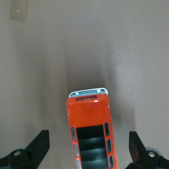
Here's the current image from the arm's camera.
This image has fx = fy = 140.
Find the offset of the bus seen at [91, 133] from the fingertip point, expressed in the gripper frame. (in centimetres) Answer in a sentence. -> The gripper-frame move from the fingertips to the bus seen at [91, 133] is 0.2cm to the right, 1.4cm up and 2.7cm back.
